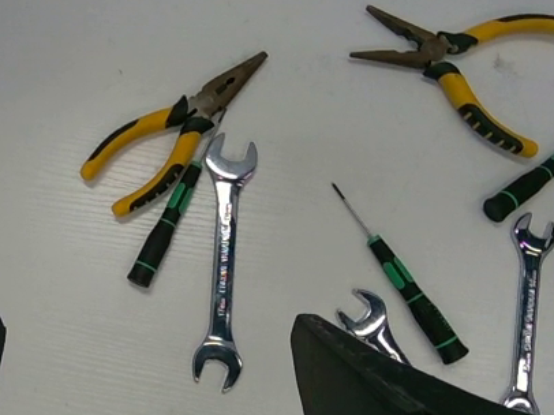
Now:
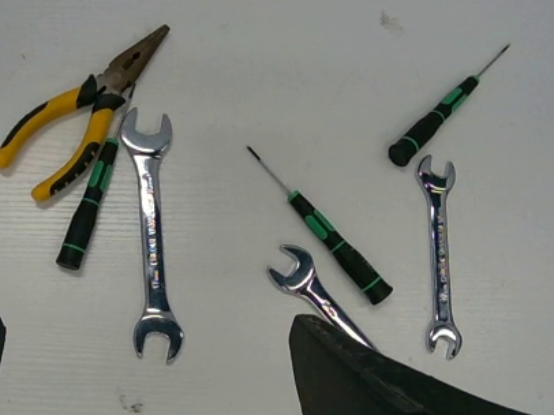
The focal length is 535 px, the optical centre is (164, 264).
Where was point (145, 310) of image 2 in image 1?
[207, 336]
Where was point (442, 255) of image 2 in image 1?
[529, 322]
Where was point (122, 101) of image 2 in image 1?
[210, 125]
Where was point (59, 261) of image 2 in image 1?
[130, 277]
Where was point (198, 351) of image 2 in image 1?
[255, 384]
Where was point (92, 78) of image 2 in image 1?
[184, 99]
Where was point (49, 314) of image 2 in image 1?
[114, 327]
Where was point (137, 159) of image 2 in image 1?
[218, 184]
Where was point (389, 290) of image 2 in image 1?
[465, 351]
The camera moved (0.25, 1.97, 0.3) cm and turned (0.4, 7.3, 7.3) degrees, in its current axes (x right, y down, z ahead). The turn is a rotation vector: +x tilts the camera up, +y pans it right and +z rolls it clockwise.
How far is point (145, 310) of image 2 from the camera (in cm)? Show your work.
In image 1: (207, 336)
Lens distortion: small
Corrected for the turn = (207, 336) rotated by (-0.4, -7.3, -7.3) degrees = (148, 338)
Shift in y = 338 − 310 = 28 px
Pixels from centre = 338 − 264 = 74 px
Depth = (focal length × move down − pixels from centre × move ahead) / shift = (535 × 1.97 − 74 × 0.3) / 28 = (1053.95 − 22.2) / 28 = 1031.75 / 28 = 36.8 cm
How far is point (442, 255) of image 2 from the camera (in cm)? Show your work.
In image 1: (529, 322)
Lens distortion: too large to triangulate
Depth by eye ≈ 38.6 cm
